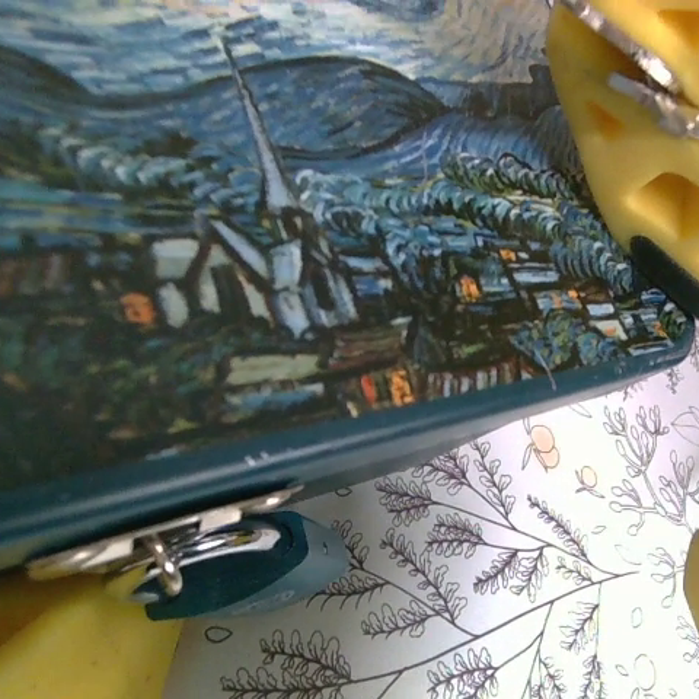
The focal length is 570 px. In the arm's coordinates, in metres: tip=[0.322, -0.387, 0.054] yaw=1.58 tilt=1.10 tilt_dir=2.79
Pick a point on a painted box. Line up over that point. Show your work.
Painted box: at (319, 219)
Where the gripper would land: (339, 585)
Error right in the image ≈ -0.040 m
Error up in the image ≈ 0.024 m
Image right, in the arm's axes = (cos(yaw), sin(yaw)) = (cos(1.58), sin(1.58)) = (-0.009, 1.000)
Image up, in the arm's axes = (-sin(yaw), cos(yaw)) = (-1.000, -0.009)
Move = error right × image right + error up × image up = -0.040 × (-0.009, 1.000) + 0.024 × (-1.000, -0.009) = (-0.024, -0.040) m
Target = tip + move = (0.322, -0.387) + (-0.024, -0.040) = (0.298, -0.427) m
Distance to move = √((-0.024)² + (-0.040)²) = 0.047 m
Lined up to begin with (within 0.02 m)? 0.047 ≥ 0.02, so no
